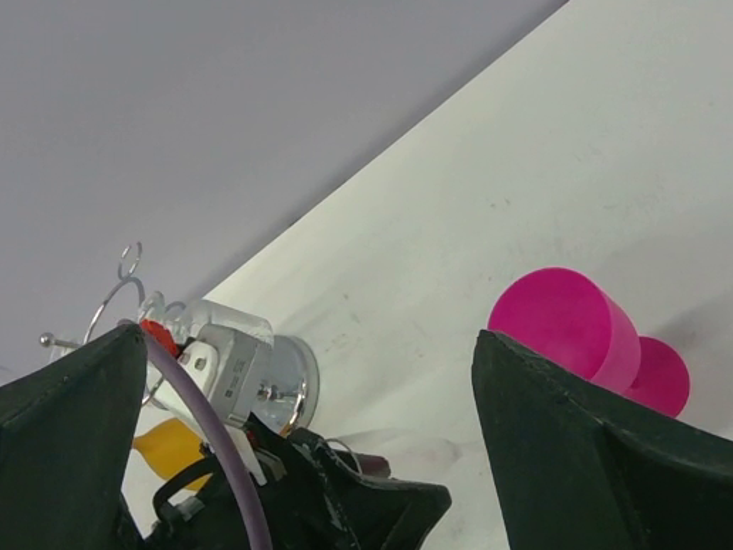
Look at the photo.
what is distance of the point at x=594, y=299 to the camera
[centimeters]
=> 38.2 centimeters.
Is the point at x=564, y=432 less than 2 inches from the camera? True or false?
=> False.
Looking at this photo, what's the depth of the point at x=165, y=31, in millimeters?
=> 589 millimeters.
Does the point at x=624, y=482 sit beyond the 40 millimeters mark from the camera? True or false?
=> True.
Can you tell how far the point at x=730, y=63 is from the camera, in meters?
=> 0.542 meters.
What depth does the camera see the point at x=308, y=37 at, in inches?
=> 25.0 inches.
